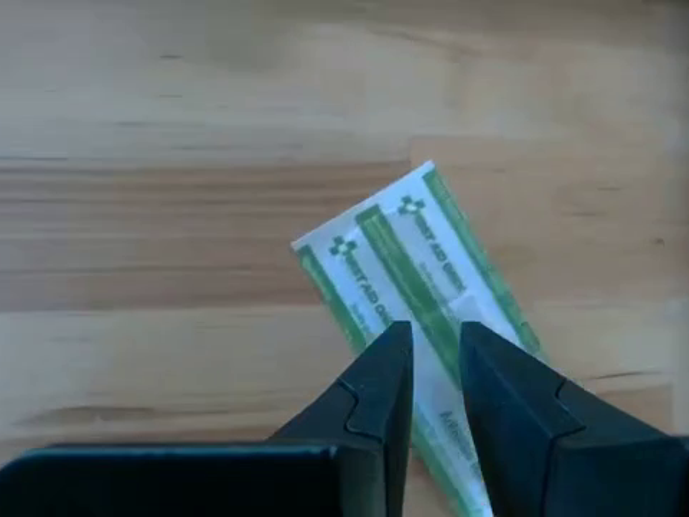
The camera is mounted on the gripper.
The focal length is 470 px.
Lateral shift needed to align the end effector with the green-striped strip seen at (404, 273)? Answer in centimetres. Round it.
Left 1 cm
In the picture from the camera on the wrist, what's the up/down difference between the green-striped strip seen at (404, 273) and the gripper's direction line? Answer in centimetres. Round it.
Up 1 cm
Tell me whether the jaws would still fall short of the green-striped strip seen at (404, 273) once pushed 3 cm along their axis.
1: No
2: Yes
1
